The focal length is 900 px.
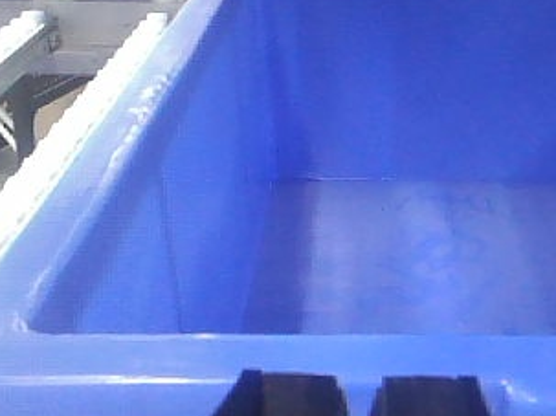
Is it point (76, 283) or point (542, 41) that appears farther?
point (542, 41)

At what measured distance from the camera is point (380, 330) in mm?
488

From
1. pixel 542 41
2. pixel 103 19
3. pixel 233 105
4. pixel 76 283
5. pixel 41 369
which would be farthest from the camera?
pixel 103 19

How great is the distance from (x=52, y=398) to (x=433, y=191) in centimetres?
47.7

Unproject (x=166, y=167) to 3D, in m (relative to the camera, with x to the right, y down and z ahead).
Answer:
(-0.040, -0.015, 0.332)

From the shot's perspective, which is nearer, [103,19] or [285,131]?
[285,131]

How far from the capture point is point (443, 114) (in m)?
0.625

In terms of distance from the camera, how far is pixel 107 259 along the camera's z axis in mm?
260

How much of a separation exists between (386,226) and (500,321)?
125mm

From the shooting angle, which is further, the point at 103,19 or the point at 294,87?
the point at 103,19

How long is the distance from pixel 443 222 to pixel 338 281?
10.0 centimetres

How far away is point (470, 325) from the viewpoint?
0.490 meters

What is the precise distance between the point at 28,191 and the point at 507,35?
356mm

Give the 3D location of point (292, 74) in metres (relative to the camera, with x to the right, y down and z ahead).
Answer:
(0.011, -0.092, 0.624)

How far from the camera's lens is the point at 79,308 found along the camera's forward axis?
0.772 feet

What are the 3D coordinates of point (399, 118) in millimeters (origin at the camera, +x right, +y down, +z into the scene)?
(85, -63, 628)

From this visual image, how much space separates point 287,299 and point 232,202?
0.077 metres

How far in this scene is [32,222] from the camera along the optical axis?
24.4 cm

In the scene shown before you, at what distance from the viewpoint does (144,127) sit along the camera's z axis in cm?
30.7

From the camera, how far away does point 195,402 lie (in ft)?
0.604

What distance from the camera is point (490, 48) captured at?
604 millimetres

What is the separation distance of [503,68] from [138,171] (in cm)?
38.0

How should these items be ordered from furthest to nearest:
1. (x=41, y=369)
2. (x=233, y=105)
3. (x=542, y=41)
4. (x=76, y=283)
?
1. (x=542, y=41)
2. (x=233, y=105)
3. (x=76, y=283)
4. (x=41, y=369)
